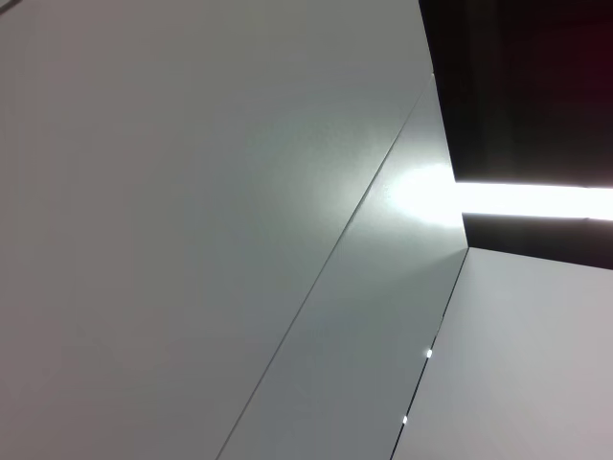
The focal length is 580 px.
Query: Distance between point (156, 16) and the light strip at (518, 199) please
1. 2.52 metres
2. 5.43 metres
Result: 1
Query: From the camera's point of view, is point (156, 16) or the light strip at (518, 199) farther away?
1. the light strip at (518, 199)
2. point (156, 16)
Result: 1
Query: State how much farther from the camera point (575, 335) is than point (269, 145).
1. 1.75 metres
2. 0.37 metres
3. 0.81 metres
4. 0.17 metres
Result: 2
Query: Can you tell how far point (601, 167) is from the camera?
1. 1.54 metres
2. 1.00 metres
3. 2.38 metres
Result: 3
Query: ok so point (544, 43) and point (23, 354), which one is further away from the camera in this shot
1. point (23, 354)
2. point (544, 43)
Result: 2
